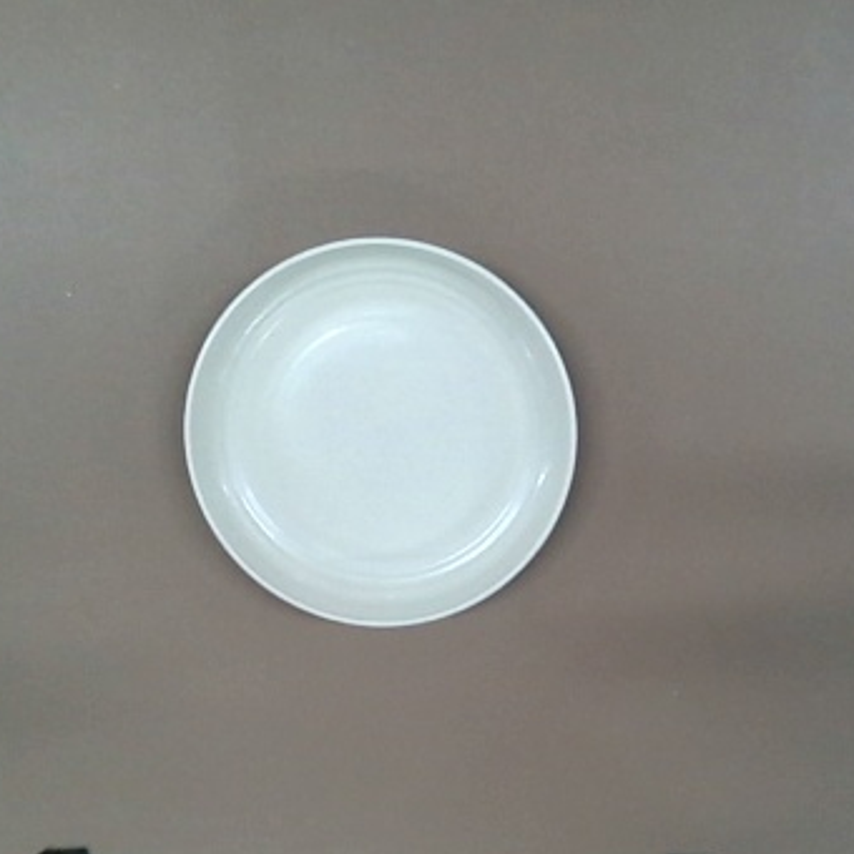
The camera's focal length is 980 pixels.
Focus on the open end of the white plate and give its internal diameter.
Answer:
roughly 0.19 m
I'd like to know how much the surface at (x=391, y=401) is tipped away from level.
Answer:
roughly 1°
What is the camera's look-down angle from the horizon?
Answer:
roughly 82°
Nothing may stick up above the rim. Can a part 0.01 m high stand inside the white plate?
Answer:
yes
